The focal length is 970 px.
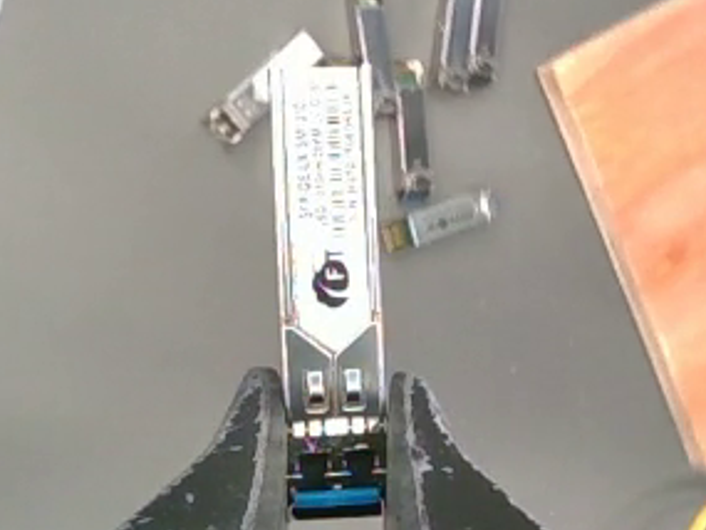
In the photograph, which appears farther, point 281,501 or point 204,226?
point 204,226

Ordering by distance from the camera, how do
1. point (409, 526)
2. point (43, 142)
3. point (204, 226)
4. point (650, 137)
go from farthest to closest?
1. point (650, 137)
2. point (204, 226)
3. point (43, 142)
4. point (409, 526)

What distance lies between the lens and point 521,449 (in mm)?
448

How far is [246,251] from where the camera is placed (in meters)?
0.385

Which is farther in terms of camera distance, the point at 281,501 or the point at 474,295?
the point at 474,295

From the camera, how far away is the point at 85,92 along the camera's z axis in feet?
1.169

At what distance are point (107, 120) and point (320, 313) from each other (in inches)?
10.08

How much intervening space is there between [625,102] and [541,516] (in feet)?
0.657

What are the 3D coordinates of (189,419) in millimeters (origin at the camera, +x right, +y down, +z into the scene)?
(-63, 60, 376)

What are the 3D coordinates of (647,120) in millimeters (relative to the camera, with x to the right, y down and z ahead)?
(143, -70, 469)

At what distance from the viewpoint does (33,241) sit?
34.9cm

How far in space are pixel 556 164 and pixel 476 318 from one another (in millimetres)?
83

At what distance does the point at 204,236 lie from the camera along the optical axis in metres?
0.377

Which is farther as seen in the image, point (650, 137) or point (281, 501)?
point (650, 137)

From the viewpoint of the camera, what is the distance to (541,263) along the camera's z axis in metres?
0.451

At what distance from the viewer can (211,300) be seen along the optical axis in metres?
0.379

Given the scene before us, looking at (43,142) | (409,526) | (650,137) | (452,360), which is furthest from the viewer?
(650,137)

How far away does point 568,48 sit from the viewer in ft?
1.494

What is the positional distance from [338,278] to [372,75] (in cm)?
28.9

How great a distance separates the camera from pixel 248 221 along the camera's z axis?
0.386m

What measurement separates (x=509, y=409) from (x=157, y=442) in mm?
164

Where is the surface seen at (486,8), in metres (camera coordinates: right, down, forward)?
(0.060, -0.114, 0.431)
